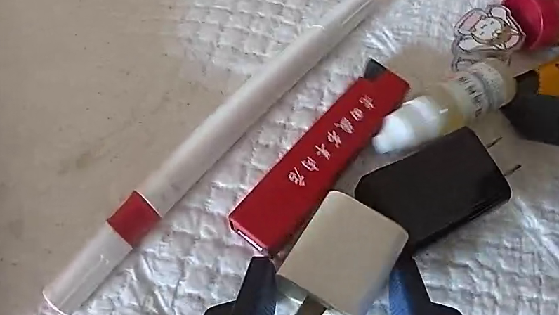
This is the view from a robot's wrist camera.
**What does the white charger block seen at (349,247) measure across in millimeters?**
24 mm

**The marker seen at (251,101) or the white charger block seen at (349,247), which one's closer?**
the white charger block

